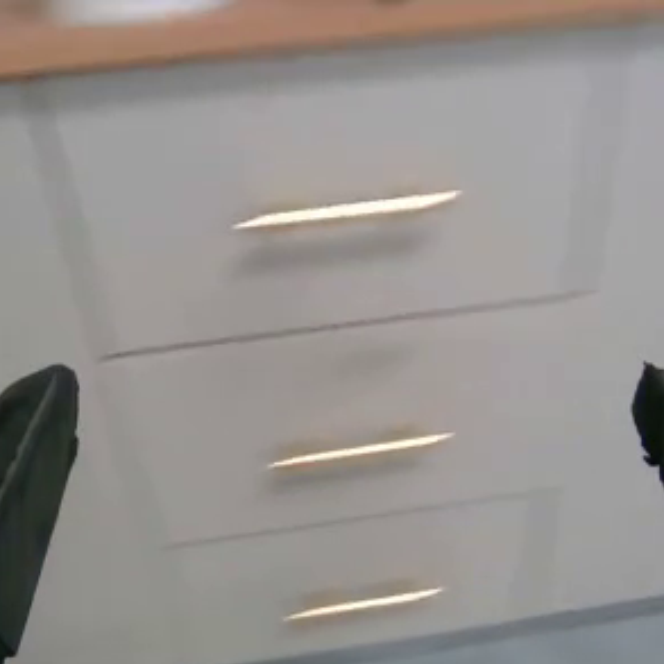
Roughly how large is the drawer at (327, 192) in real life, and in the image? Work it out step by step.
True span ≈ 36.1 cm
Edge pixels: (83, 216), (579, 169)
Apparent span = √((579 - 83)² + (216 - 169)²) = 498 px
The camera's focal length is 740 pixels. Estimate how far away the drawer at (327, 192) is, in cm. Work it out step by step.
Distance = focal length × true span / apparent span = 740 × 36.1 / 498 = 53.6 cm
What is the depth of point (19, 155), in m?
0.485
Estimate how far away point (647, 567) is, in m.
0.836
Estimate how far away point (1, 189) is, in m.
0.496
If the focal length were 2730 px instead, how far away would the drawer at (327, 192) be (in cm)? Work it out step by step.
Distance = focal length × true span / apparent span = 2730 × 36.1 / 498 = 197.9 cm
